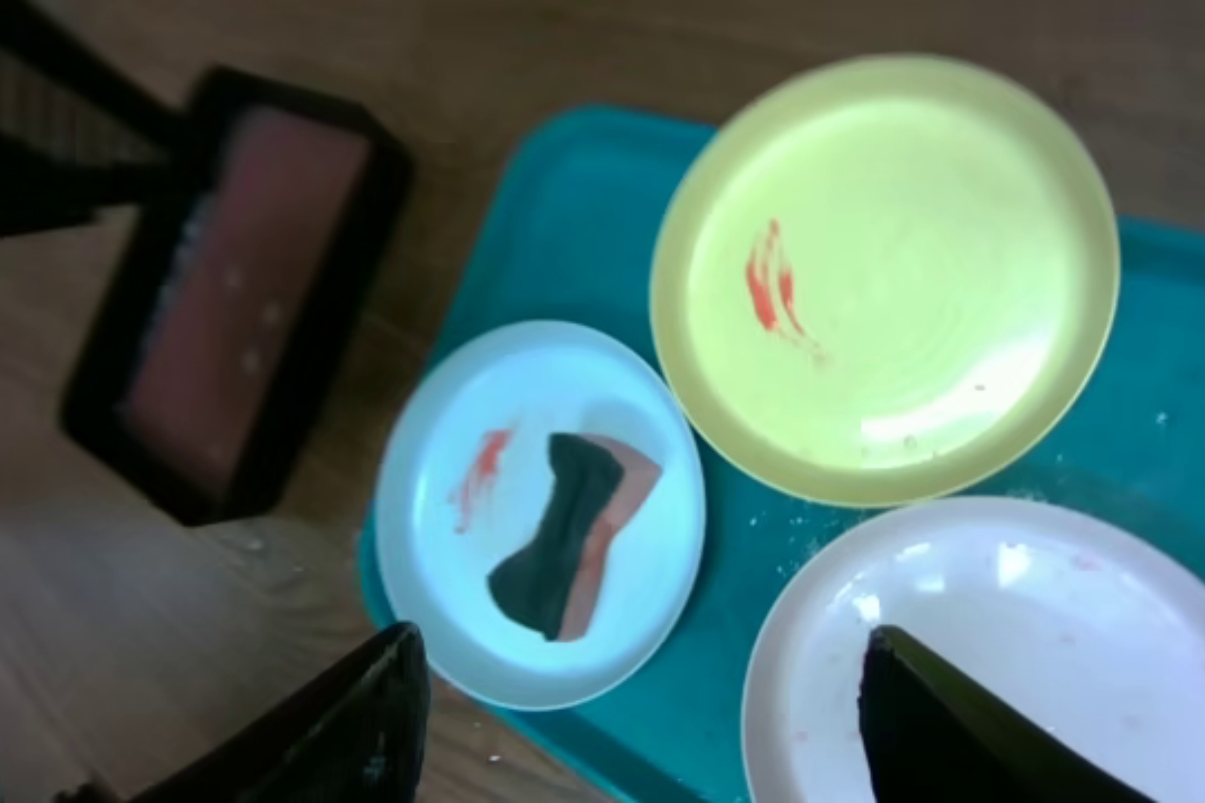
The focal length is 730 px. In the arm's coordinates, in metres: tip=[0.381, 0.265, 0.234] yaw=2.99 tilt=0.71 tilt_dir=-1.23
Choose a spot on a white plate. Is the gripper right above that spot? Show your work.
White plate: pixel (1094, 603)
Spot straight below the gripper: (845, 578)
Error right in the picture ≈ 0.091 m
Error up in the picture ≈ -0.007 m
Picture right, in the arm's axes = (cos(yaw), sin(yaw)) = (cos(2.99), sin(2.99)) = (-0.989, 0.151)
Picture up, in the arm's axes = (-sin(yaw), cos(yaw)) = (-0.151, -0.989)
Move = error right × picture right + error up × picture up = 0.091 × (-0.989, 0.151) + (-0.007) × (-0.151, -0.989) = (-0.089, 0.021) m
Target = tip + move = (0.381, 0.265) + (-0.089, 0.021) = (0.292, 0.286) m
Length of the move = √((-0.089)² + 0.021²) = 0.091 m
Lined up (within 0.02 m)? 0.091 ≥ 0.02, so no
